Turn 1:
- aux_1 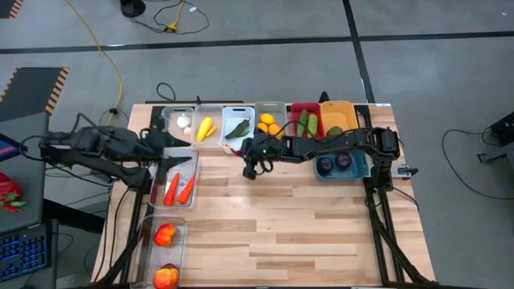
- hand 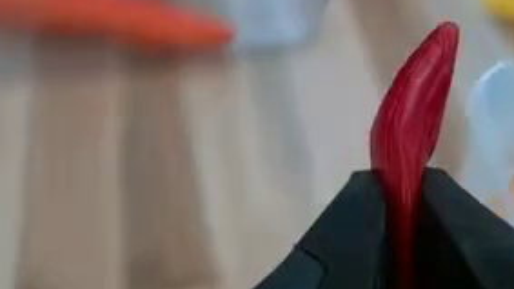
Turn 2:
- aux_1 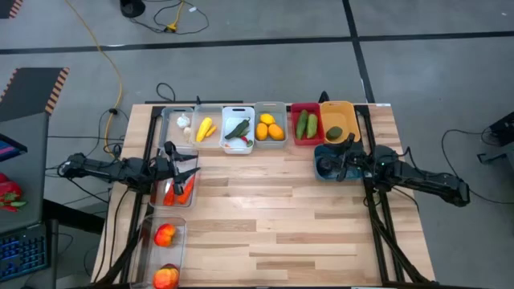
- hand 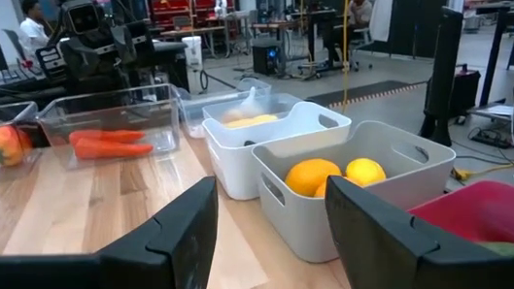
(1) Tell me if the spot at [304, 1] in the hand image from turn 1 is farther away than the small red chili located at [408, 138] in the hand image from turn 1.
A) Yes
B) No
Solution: A)
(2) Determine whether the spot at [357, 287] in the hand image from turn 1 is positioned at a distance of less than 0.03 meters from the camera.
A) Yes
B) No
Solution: B)
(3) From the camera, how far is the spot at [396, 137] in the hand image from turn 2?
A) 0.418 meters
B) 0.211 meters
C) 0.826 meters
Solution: A)
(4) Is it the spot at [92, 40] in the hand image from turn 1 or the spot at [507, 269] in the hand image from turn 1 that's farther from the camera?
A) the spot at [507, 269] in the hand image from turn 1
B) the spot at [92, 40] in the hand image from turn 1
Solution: B)
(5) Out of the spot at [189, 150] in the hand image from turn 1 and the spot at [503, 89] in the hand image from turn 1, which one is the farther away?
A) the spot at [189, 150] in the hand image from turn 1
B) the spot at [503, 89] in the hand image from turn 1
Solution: A)
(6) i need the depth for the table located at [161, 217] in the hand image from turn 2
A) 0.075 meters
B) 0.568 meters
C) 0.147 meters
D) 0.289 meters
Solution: A)
